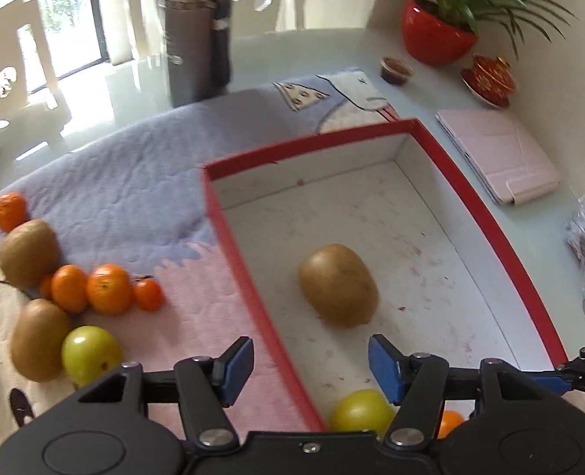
Q1. In this picture, how far from the camera is pixel (x=266, y=220)?
A1. 11.7 in.

Q2. For this image, determine the depth of pixel (x=290, y=263).
A2. 11.0 in.

Q3. dist pixel (x=266, y=220) to pixel (x=290, y=263)?
A3. 1.8 in.

Q4. Who's farther from the camera here, pixel (x=446, y=65) or pixel (x=504, y=127)?
A4. Pixel (x=446, y=65).

Q5. What is the depth value of pixel (x=114, y=152)?
A5. 11.8 in.

